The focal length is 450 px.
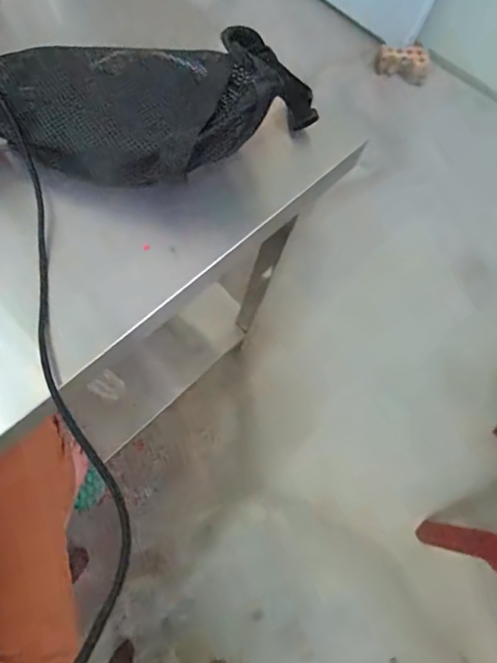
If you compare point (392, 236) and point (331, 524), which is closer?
point (331, 524)

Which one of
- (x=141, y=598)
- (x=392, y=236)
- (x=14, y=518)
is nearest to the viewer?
(x=14, y=518)

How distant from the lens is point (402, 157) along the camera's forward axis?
1342 millimetres

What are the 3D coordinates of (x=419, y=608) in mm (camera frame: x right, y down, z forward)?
(344, 558, 1044)

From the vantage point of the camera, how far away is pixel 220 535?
1.07 m

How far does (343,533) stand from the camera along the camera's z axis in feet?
3.52

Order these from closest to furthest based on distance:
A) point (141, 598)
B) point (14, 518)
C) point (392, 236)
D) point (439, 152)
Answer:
point (14, 518) < point (141, 598) < point (439, 152) < point (392, 236)

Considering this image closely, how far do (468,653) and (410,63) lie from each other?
5.394 ft

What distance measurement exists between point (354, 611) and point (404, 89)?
1.49m

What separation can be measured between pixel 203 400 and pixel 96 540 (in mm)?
369

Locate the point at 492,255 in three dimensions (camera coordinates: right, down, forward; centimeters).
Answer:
(68.3, -22.5, 134.1)

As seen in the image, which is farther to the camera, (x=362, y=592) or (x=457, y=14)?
(x=457, y=14)

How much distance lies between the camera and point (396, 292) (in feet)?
4.66

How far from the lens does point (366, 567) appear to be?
41.81 inches

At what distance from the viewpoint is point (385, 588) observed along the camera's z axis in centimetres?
105.4

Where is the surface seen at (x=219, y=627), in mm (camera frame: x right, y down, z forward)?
(-67, 605, 1013)

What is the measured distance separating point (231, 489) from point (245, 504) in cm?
4.4

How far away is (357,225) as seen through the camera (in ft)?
4.75

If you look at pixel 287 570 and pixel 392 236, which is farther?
pixel 392 236

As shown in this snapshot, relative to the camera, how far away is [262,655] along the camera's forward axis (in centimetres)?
102.5

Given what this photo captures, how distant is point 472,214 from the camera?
132.9 cm

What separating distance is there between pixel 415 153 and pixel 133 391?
103.8 cm

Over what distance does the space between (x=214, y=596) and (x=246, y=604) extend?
6.8 cm
